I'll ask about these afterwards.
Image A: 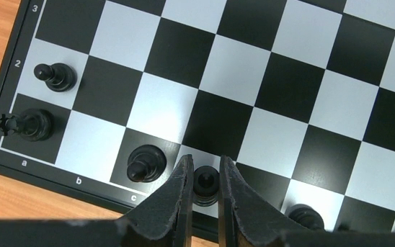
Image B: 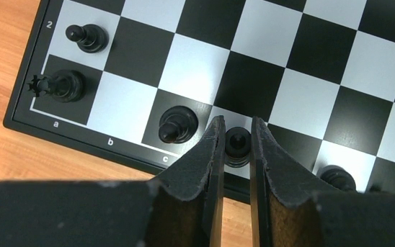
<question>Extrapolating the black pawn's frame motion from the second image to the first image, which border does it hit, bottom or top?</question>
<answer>Bottom</answer>
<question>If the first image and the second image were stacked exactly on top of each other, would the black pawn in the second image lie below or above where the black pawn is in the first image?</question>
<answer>Above</answer>
